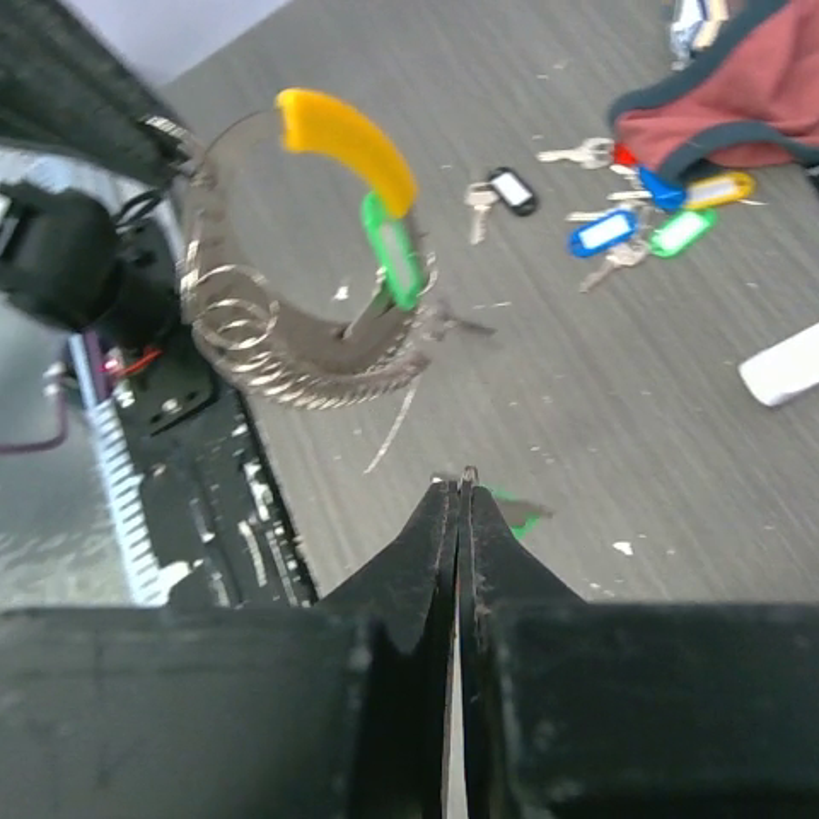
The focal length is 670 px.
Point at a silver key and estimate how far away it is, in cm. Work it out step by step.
Location: (627, 255)
Edges: (587, 277), (645, 244)
Size in pixels = √((645 - 587)² + (277 - 244)²) = 67 px
Real size ≈ 4.4 cm
Distance from the camera = focal length × real size / size in pixels = 670 × 4.4 / 67 = 44.0 cm
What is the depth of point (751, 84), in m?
0.414
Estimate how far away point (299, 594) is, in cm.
45.1
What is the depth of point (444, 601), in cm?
8.5
